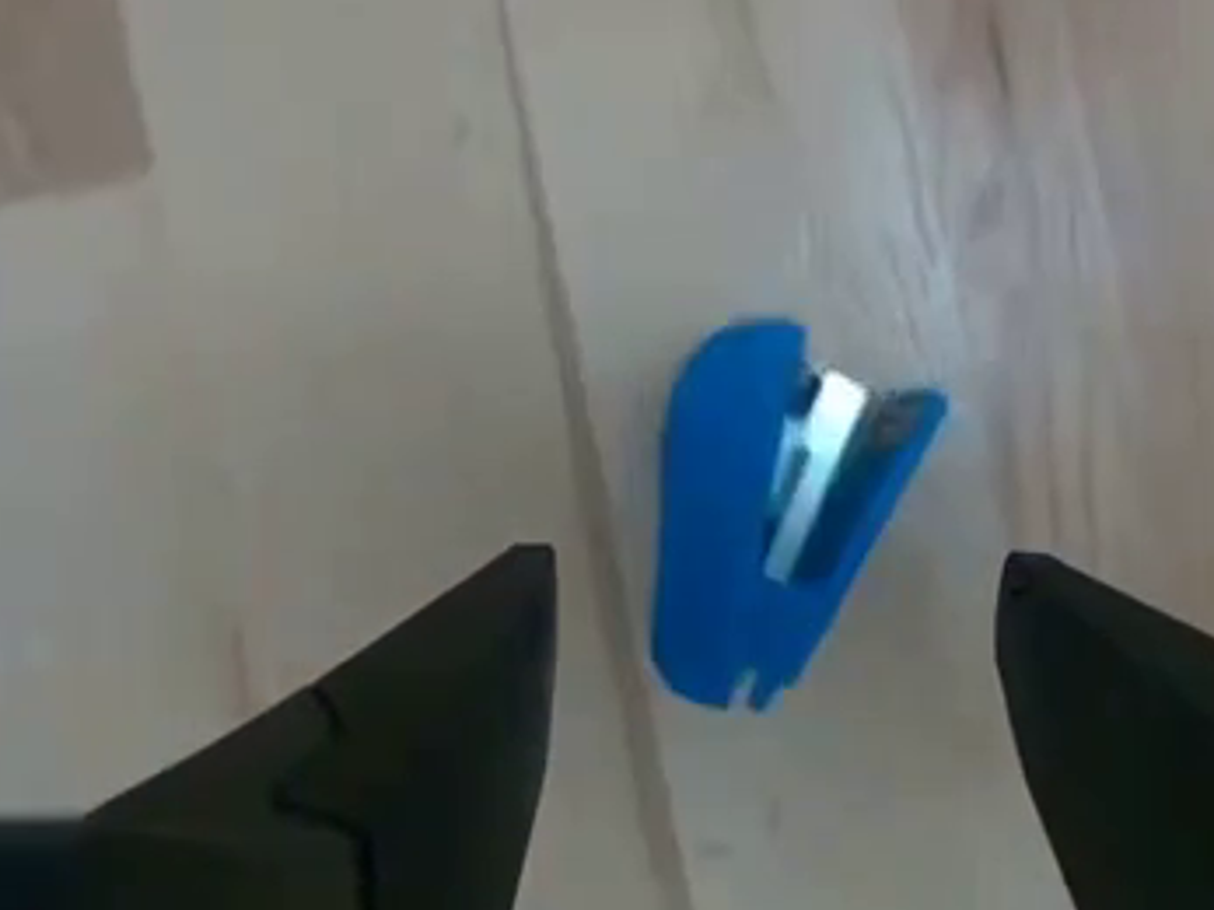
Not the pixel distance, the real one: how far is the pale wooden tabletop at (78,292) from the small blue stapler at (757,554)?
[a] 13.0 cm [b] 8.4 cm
b
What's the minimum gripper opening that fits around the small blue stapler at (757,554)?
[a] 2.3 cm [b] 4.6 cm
a
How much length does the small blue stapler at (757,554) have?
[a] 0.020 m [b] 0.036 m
b
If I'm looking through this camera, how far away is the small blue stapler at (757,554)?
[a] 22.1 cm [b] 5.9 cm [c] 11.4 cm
c
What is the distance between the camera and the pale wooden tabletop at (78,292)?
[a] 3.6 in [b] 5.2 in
b
